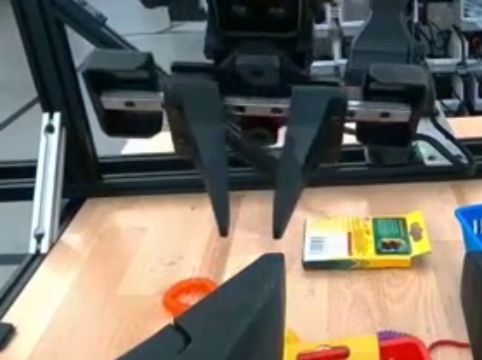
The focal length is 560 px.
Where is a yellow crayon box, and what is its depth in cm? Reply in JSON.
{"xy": [347, 243], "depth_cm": 52.7}
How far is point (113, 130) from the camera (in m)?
0.33
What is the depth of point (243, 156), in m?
0.64
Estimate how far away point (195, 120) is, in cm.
27.9
